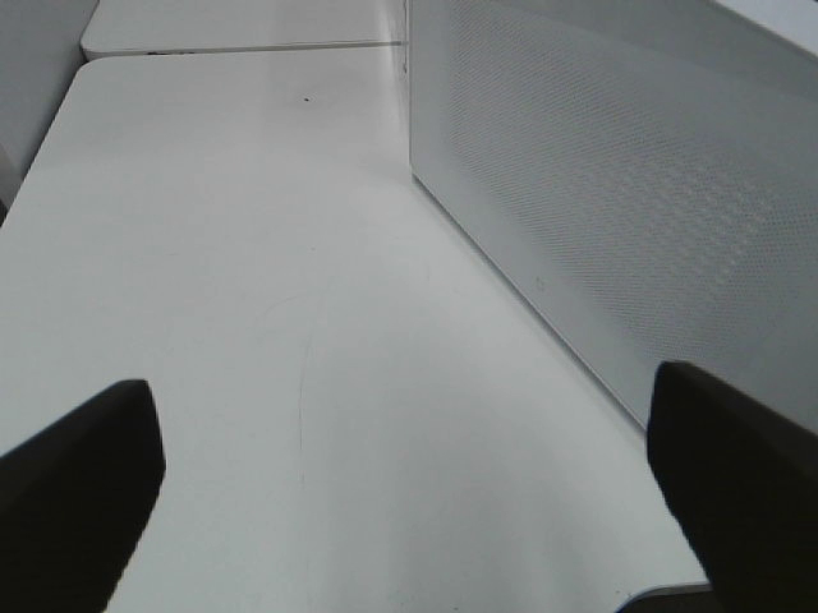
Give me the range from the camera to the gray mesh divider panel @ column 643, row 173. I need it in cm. The gray mesh divider panel @ column 643, row 173 is at a depth of 31.0 centimeters.
